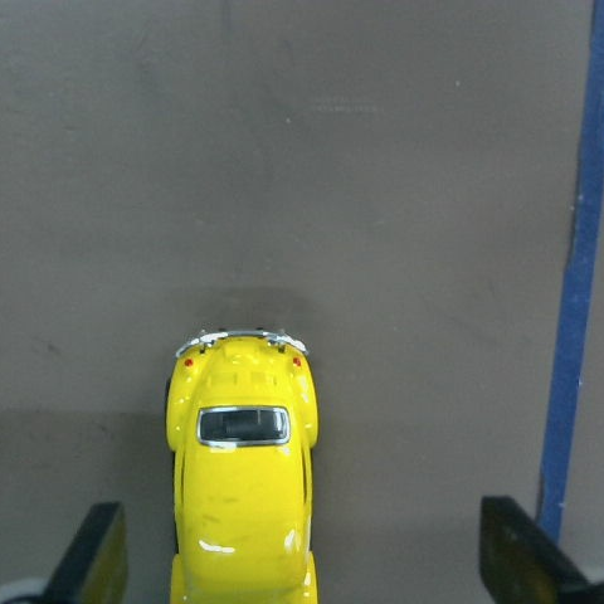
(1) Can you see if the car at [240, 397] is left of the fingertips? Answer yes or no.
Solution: Yes.
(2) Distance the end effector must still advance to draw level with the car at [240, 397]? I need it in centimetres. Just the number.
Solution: 1.2
